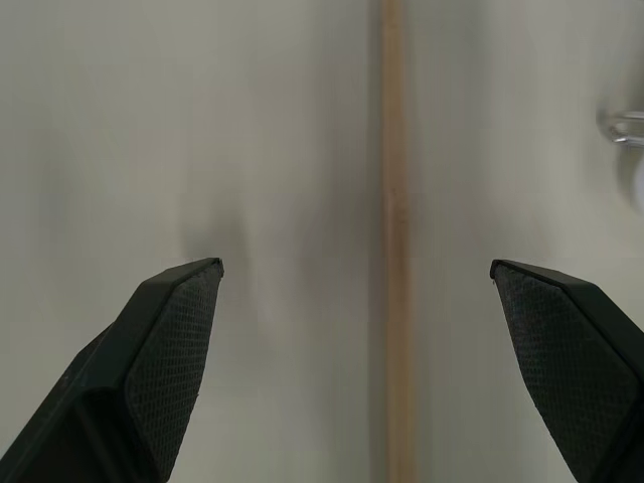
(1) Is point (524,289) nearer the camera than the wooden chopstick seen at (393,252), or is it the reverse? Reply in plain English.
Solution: Point (524,289), I think.
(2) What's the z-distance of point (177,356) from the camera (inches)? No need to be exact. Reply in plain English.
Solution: Point (177,356) sits about 3 inches away.
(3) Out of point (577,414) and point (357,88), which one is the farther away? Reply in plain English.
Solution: Point (357,88), by depth.
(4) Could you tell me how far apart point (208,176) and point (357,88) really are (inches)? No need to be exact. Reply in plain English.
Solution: My estimate is 2 inches.
